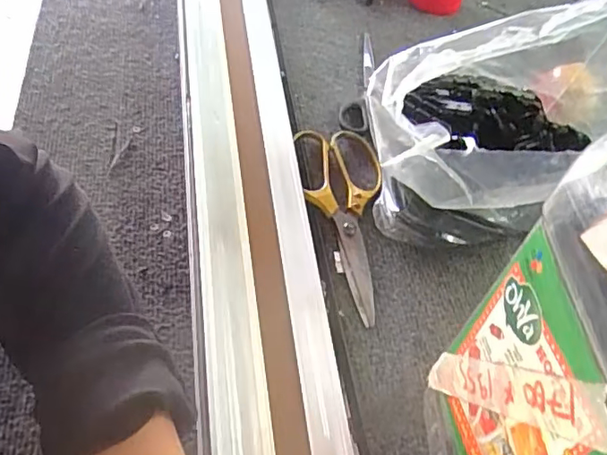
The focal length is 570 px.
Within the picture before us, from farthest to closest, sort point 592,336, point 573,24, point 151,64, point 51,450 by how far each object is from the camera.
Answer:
point 151,64, point 573,24, point 51,450, point 592,336

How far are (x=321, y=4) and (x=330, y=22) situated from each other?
0.127ft

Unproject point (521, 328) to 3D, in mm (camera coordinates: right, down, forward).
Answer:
(93, 43, 242)

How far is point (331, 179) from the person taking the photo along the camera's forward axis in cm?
49.9

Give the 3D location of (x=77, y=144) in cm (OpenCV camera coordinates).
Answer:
(-20.3, -7.5, 50.9)

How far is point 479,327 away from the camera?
0.923 feet

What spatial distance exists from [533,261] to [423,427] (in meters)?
0.190

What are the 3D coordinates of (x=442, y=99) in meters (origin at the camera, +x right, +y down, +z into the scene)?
(0.113, -0.103, 0.457)

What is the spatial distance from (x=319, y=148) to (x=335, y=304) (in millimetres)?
166

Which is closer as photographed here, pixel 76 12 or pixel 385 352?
pixel 385 352

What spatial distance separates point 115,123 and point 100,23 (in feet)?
0.493

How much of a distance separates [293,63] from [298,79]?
0.032 metres

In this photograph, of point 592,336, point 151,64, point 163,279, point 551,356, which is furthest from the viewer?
point 151,64

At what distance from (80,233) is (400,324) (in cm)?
23.7

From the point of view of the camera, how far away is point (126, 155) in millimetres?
507

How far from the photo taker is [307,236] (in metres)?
0.434

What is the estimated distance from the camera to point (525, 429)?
24.0 centimetres

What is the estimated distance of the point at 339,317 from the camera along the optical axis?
424mm

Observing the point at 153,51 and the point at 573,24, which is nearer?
the point at 573,24

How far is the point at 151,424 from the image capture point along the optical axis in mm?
281

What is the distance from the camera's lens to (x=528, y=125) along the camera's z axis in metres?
0.473

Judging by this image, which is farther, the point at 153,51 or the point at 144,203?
the point at 153,51

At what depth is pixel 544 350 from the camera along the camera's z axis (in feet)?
0.739
